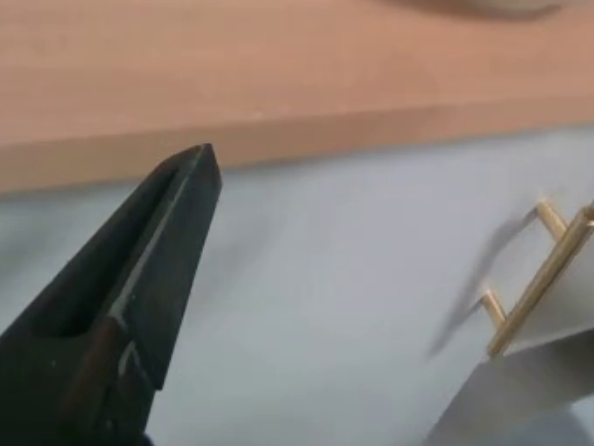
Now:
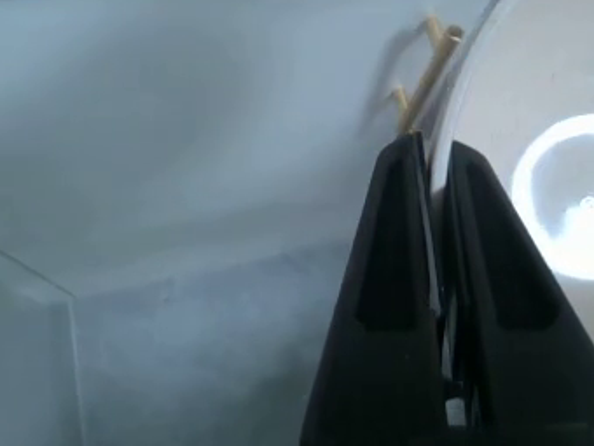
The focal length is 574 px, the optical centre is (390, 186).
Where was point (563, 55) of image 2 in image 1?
out of view
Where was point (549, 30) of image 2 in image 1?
out of view
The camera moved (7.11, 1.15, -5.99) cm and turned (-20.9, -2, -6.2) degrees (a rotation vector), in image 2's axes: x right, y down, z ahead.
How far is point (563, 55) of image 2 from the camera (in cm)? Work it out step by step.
Same point in image 1: out of view, so can't triangulate
Estimated depth: about 15.2 cm
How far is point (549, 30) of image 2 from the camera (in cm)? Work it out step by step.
Same point in image 1: out of view, so can't triangulate
Estimated depth: about 14.3 cm
